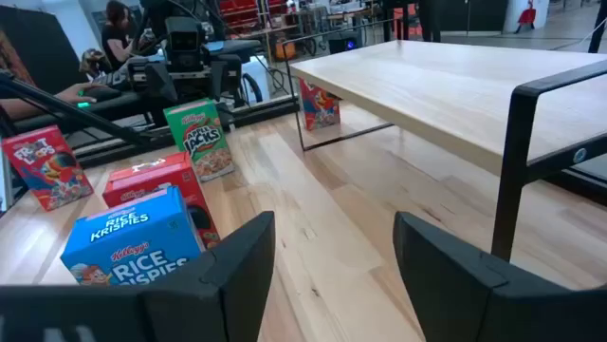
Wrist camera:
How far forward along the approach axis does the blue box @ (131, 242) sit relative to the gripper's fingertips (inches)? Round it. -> Looks like 3 inches.
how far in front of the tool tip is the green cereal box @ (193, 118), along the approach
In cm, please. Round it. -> 37 centimetres more.
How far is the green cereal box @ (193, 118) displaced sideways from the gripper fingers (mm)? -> 185 millimetres to the left to line up with the green cereal box @ (193, 118).
